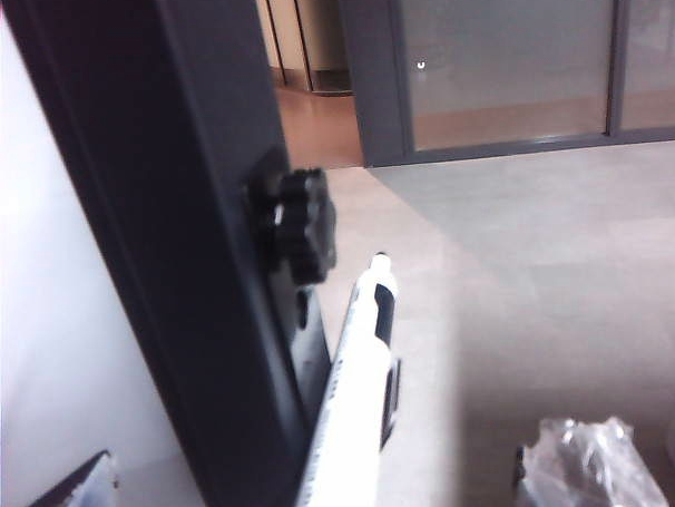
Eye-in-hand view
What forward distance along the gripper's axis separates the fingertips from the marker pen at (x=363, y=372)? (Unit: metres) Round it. About 0.03 m.
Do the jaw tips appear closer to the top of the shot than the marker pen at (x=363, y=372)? No.
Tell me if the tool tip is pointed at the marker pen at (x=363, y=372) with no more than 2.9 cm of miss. Yes
